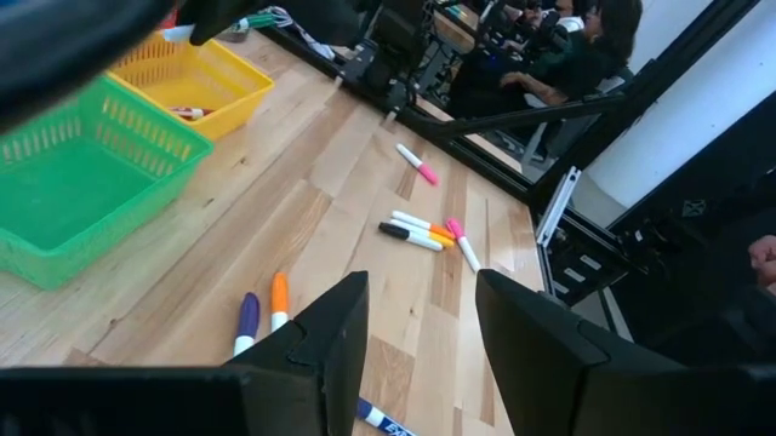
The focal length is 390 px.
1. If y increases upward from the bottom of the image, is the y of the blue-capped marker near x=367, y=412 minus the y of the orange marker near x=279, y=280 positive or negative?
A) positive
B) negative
B
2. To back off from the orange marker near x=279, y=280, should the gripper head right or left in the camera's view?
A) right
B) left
A
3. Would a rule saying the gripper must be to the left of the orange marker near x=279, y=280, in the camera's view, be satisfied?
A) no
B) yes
A
